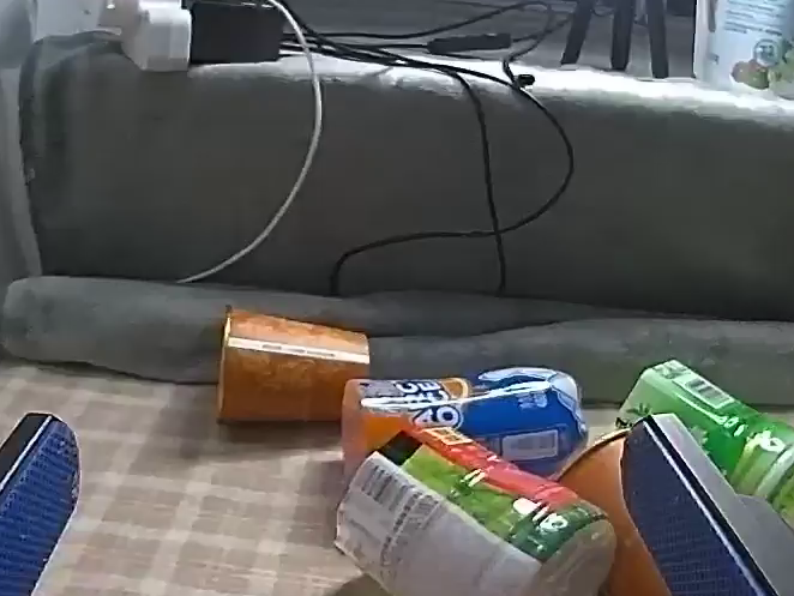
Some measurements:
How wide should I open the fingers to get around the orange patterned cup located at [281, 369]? around 5.8 centimeters
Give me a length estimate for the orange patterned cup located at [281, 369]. around 8.4 centimeters
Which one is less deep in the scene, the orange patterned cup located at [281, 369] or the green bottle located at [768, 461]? the green bottle
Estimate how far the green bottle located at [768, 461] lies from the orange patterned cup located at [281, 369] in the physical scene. around 26.8 centimeters
